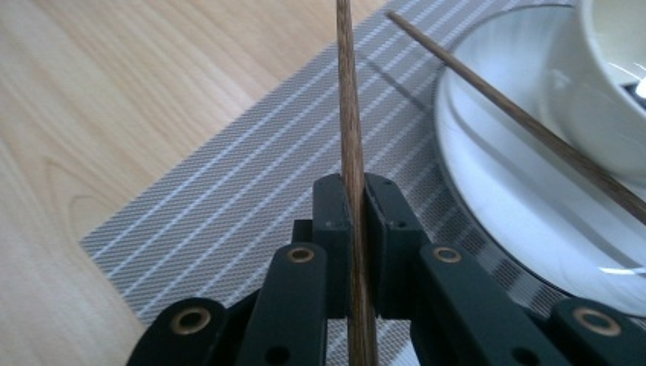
Query: Depth-wise, point <310, 215> or point <273, 284>: which comes first?
Result: point <273, 284>
Query: Depth-wise, point <439, 346> or point <98, 61>: which comes first?
Result: point <439, 346>
Query: Depth-wise, point <136, 185> or point <428, 16>: which comes first?
Result: point <136, 185>
Query: Is distance camera to point <89, 157> smaller than 28 cm? Write 1 for yes and 0 for no.
Result: 1
Query: how far away is point <428, 16> from point <273, 284>
Result: 23.8 cm
Query: Please give distance of point <89, 157> from point <310, 215>.
Result: 13.0 cm
